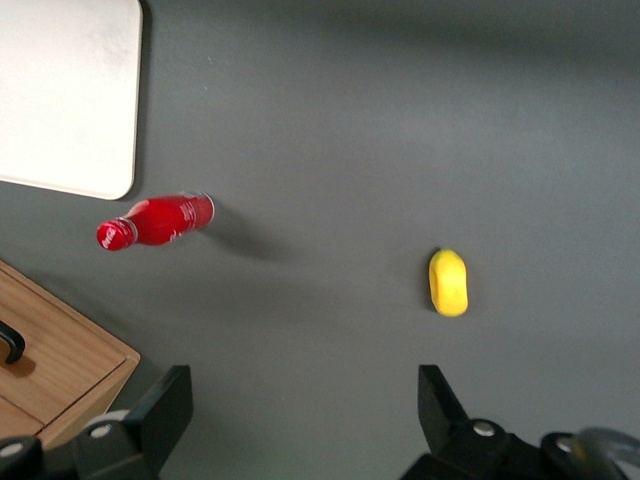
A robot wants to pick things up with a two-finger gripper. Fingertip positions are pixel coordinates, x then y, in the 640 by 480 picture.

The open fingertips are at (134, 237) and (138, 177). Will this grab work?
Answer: No

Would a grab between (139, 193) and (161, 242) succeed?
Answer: No

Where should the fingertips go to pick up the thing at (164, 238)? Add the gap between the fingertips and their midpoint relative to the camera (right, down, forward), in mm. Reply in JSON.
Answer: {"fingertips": [[125, 203], [146, 251]], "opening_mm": 50, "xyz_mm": [-181, -12, 368]}

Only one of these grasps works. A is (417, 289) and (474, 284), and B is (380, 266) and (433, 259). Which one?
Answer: A

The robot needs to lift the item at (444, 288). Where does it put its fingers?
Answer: [[422, 283], [468, 279]]

